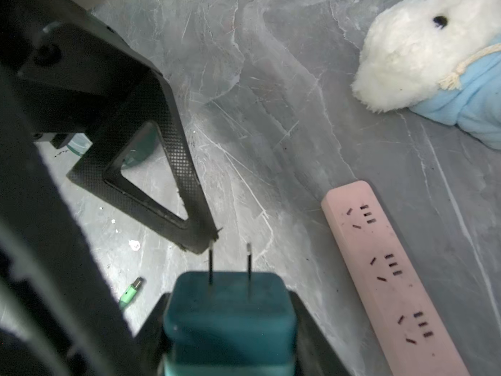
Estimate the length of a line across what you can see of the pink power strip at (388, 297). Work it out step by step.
Actual size: about 4.8 cm
Edges: (365, 309), (420, 281)
Size in pixels = sqrt((420 - 365)^2 + (309 - 281)^2) = 62 px
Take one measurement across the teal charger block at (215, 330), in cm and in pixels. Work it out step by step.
Actual size: about 3.8 cm
Edges: (165, 330), (296, 330)
Size in pixels = 296 - 165 = 131 px
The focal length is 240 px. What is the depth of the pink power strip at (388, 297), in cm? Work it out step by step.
Depth = focal length * actual size / size in pixels = 240 * 4.8 / 62 = 18.6 cm
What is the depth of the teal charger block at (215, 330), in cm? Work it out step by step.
Depth = focal length * actual size / size in pixels = 240 * 3.8 / 131 = 7.0 cm
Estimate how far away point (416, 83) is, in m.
0.220
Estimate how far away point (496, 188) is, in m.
0.249
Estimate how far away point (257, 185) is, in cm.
27.2
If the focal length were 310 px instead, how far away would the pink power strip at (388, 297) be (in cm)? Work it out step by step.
Depth = focal length * actual size / size in pixels = 310 * 4.8 / 62 = 24.0 cm
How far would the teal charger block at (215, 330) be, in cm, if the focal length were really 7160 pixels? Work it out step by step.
Depth = focal length * actual size / size in pixels = 7160 * 3.8 / 131 = 207.7 cm
